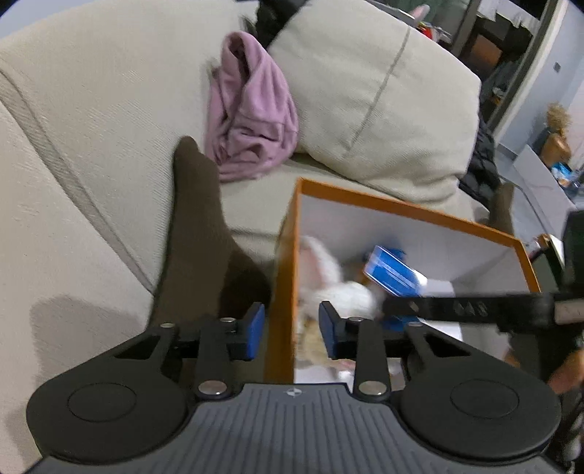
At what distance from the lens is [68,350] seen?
13.3 cm

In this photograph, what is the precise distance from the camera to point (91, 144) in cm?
16.3

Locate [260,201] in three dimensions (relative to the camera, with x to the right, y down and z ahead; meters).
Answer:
(-0.045, -0.059, 0.357)

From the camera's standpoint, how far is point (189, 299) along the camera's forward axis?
0.22 metres

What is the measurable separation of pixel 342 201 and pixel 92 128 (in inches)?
8.74

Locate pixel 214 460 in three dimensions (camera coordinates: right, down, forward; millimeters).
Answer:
(-15, 40, 39)

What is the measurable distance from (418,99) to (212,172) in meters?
0.35

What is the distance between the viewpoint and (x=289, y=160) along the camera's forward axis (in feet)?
1.31

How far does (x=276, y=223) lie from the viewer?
33.4 cm

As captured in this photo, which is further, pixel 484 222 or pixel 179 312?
pixel 484 222

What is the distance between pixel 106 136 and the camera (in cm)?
17.7

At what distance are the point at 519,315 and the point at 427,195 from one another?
33.6cm

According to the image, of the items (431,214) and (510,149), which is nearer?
(431,214)

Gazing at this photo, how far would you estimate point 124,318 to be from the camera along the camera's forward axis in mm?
204

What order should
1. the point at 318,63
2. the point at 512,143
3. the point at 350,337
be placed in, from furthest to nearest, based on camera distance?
the point at 512,143, the point at 318,63, the point at 350,337

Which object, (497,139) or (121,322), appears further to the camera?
(497,139)

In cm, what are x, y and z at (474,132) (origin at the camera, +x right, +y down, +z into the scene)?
(35.6, -22.6, 42.3)

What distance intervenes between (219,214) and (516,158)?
2.98 metres

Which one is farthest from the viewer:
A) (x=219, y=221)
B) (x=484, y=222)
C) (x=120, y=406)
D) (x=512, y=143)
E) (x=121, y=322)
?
(x=512, y=143)

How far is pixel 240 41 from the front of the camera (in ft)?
0.96

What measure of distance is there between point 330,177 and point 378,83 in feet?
0.58

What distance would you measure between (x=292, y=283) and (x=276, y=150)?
25.2 cm

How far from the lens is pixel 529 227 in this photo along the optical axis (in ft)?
4.59
